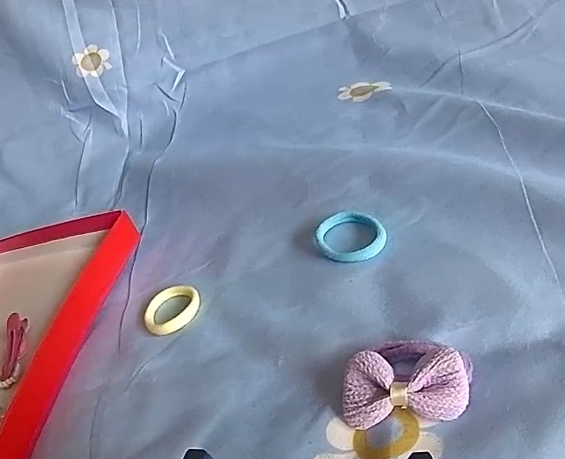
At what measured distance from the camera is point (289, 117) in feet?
1.321

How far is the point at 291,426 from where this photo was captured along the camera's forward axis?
178 millimetres

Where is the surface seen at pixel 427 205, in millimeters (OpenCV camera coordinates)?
(77, -15, 248)

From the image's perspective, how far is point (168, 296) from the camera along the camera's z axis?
11.26 inches

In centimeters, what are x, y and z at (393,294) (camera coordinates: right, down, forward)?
(5.1, 2.9, 21.4)

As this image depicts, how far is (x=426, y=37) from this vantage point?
405 millimetres

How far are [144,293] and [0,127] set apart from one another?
1.465 ft

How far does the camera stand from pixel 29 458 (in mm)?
217

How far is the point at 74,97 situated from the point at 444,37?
1.356 ft

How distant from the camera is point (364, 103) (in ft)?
1.225

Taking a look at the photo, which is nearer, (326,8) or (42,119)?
(326,8)

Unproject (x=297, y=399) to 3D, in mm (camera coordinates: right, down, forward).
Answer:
(6, 70, 188)

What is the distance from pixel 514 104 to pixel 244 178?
0.203 m

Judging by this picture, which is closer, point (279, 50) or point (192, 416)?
point (192, 416)

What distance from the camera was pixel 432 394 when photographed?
15.5 centimetres

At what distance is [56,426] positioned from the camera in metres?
0.229

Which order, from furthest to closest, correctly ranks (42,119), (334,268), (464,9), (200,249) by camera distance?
(42,119)
(464,9)
(200,249)
(334,268)

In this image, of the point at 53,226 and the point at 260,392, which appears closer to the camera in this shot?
the point at 260,392

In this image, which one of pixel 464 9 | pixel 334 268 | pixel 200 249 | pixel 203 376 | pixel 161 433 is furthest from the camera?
pixel 464 9

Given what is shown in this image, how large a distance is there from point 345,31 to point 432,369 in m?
0.384

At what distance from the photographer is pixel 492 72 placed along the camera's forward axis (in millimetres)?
347

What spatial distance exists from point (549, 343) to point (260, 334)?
0.134 metres

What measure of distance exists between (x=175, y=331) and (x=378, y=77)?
11.18 inches
